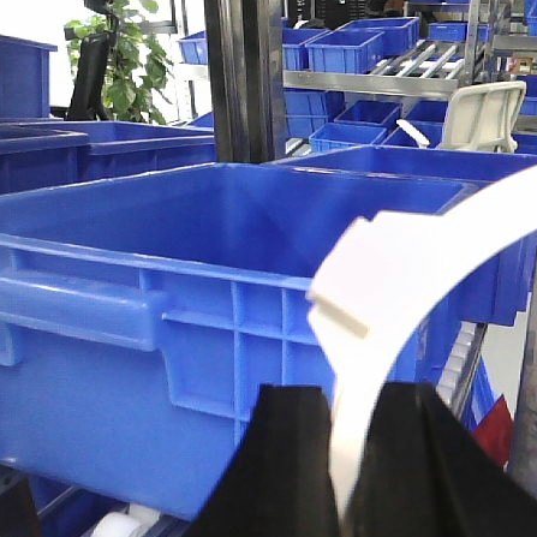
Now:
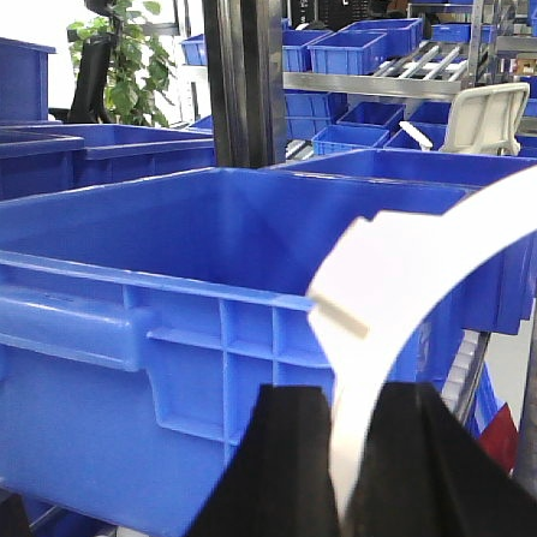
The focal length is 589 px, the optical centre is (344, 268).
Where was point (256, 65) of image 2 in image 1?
[256, 63]
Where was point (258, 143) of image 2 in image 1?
[259, 140]
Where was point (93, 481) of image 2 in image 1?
[107, 458]
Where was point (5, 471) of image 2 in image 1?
[21, 451]
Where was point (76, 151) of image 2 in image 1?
[80, 147]
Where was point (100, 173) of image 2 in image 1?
[104, 168]
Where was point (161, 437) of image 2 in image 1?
[174, 415]
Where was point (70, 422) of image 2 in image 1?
[86, 402]
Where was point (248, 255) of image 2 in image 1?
[249, 248]
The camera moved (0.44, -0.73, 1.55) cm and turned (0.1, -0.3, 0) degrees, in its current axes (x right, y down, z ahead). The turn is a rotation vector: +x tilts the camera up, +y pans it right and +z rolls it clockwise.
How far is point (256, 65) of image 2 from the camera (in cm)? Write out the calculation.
Match in image 1: (256, 63)
Lens distortion: small
Corrected for the turn = (256, 63) rotated by (-0.1, 0.3, 0) degrees = (259, 64)
Disparity in x = 259 - 256 = 3 px, too small to triangulate
Depth: about 90.6 cm
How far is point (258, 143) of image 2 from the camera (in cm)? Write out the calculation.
Match in image 1: (259, 140)
Lens distortion: small
Corrected for the turn = (259, 140) rotated by (-0.1, 0.3, 0) degrees = (262, 141)
Disparity in x = 262 - 258 = 4 px, too small to triangulate
Depth: about 94.2 cm
